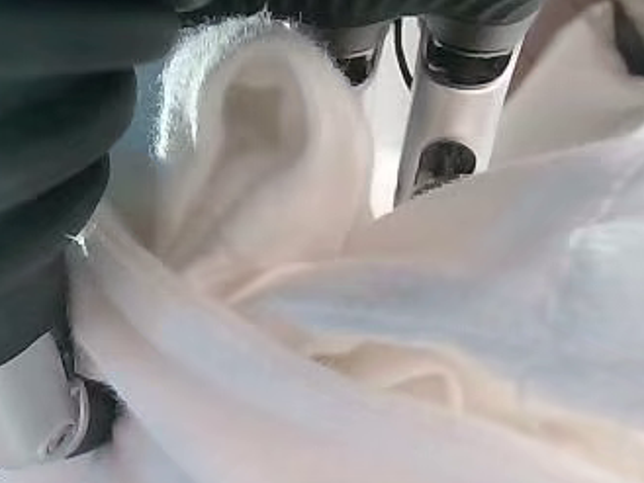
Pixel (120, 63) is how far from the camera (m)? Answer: approx. 0.054 m
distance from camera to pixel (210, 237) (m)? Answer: approx. 0.088 m
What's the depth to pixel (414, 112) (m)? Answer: approx. 0.133 m
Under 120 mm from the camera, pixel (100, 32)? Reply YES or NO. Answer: YES
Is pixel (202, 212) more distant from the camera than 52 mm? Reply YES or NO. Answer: YES
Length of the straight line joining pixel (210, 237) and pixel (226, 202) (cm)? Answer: approx. 0.5 cm
